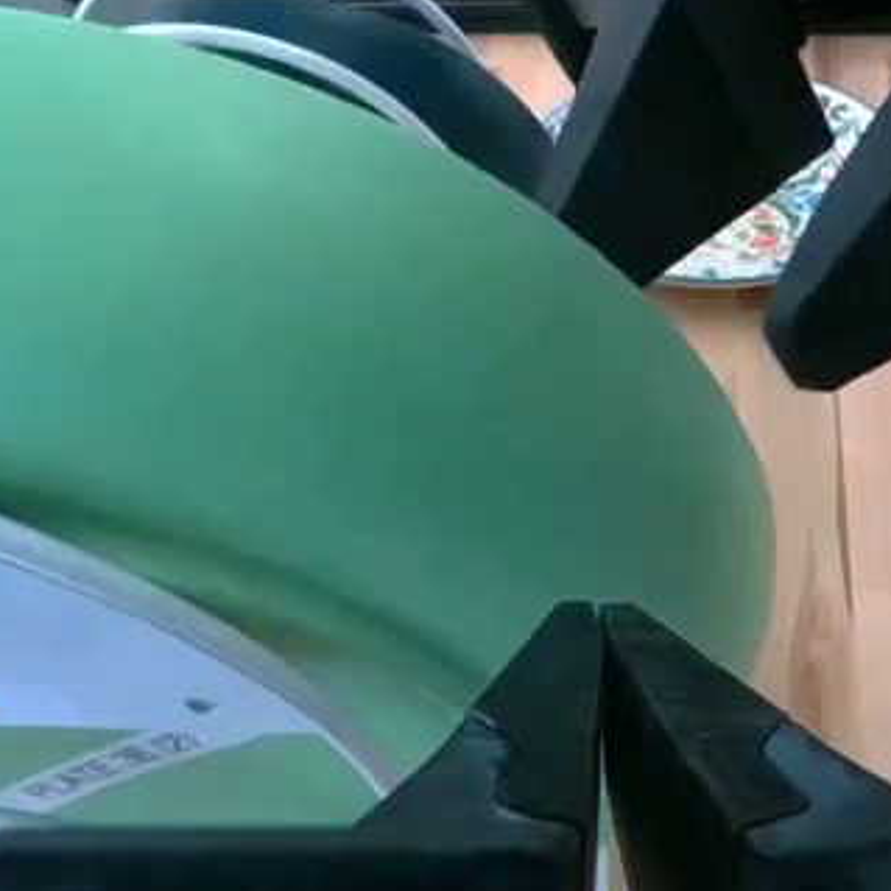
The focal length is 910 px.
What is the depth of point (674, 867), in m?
0.074
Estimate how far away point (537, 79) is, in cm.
57.3
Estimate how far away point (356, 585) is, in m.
0.103
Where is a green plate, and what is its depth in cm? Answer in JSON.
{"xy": [238, 347], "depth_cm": 9.7}
